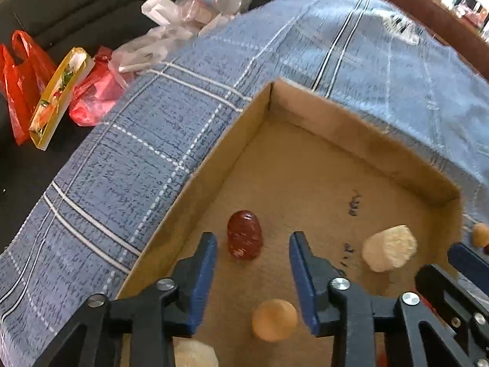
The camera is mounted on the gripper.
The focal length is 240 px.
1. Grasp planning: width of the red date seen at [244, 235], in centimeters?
2.2 cm
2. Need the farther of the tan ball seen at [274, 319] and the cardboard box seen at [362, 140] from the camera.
the cardboard box
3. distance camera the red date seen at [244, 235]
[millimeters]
143 mm
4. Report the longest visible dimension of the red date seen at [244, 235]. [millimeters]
32 mm
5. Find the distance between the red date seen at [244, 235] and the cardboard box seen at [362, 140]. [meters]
0.123 m
